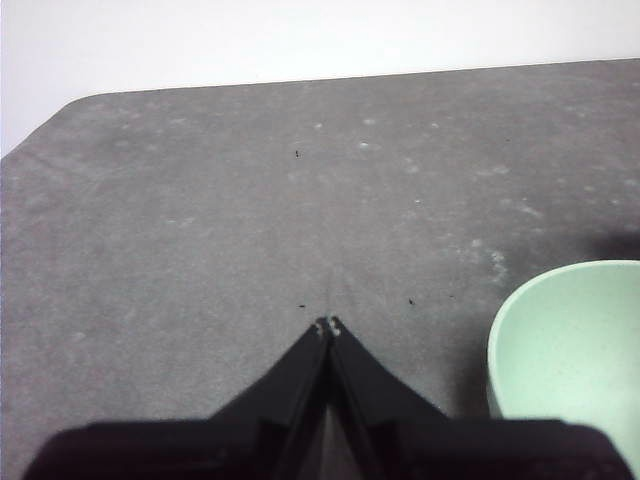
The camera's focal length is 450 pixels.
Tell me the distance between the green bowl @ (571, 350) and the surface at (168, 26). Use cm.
69.6 cm.
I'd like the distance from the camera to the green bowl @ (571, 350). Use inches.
8.8 in.
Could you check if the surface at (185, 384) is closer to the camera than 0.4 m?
Yes.
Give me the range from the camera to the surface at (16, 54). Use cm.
69.0 cm.
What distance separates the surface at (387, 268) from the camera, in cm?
34.1 cm.
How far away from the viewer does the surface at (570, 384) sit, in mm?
223 mm.
